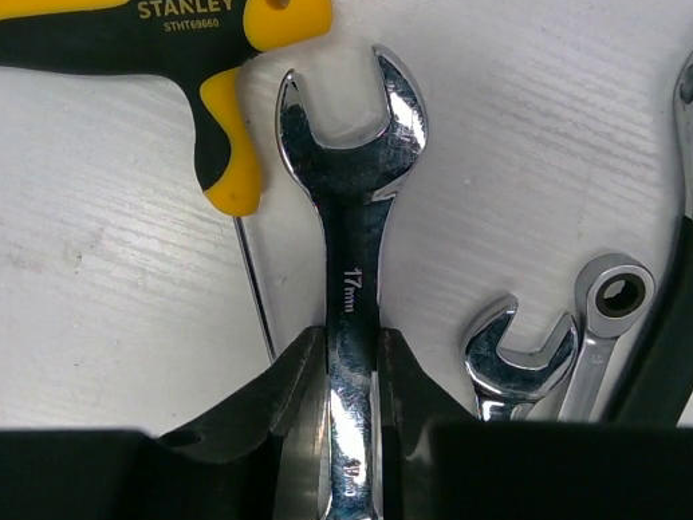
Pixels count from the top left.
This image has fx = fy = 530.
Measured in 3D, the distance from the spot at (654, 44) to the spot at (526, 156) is 1.4in.
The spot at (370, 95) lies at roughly 4.7in from the camera.
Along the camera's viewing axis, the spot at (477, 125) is 4.8in out.
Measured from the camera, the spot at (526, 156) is 5.0in away.
